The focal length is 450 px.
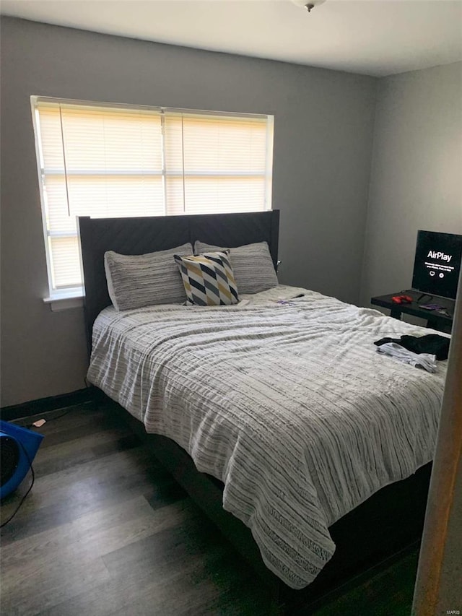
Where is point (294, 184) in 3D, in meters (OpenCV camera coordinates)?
(0.54, -1.05, 3.79)

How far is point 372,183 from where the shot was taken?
4266 mm

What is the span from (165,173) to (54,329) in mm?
1347

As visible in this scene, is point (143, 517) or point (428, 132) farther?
point (428, 132)

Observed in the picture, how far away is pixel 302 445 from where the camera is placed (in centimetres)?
148

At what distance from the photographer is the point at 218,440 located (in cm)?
168

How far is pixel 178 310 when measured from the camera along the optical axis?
9.23 ft

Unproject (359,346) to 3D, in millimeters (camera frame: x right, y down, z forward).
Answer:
(638, 190, 2221)

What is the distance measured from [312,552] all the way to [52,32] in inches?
116

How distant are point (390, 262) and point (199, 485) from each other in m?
3.06

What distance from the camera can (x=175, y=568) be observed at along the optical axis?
5.89 feet

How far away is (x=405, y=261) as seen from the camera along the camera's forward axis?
407 centimetres

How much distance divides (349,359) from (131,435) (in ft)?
4.78

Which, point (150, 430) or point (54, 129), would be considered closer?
point (150, 430)

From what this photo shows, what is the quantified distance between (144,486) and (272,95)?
2.94 meters

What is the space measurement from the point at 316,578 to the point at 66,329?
2.16 meters

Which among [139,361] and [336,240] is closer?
[139,361]

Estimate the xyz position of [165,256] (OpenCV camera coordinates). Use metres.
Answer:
(-0.45, -0.35, 3.06)

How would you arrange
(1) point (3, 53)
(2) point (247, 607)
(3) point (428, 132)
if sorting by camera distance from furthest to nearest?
(3) point (428, 132) > (1) point (3, 53) > (2) point (247, 607)

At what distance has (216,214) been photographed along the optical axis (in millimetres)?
3373

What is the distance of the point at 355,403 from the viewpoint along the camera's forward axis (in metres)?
1.66

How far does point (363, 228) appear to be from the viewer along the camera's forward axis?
4.38 m

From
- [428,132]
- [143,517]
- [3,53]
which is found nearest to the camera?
[143,517]
